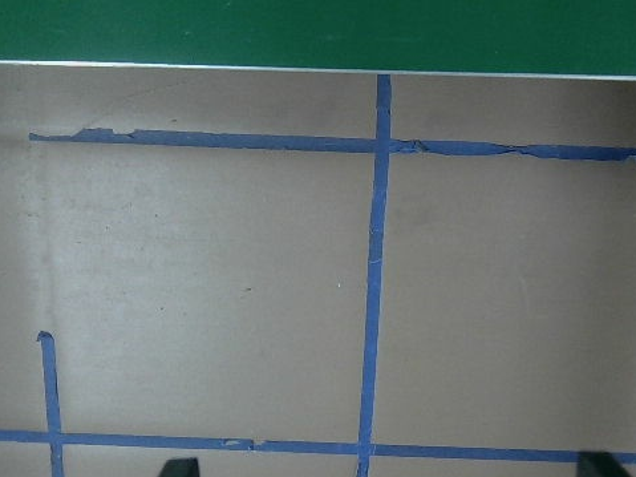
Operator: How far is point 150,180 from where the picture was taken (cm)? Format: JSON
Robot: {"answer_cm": 45.2}
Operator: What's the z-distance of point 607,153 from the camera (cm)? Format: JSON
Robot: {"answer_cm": 43.6}
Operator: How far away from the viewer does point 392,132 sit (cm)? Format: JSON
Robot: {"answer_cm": 43.8}
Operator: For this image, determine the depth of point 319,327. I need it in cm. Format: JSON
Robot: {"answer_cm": 47.4}
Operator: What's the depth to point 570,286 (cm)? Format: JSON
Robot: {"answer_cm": 45.9}
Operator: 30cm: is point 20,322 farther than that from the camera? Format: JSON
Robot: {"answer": true}
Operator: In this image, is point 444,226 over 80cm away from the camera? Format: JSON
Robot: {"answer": false}
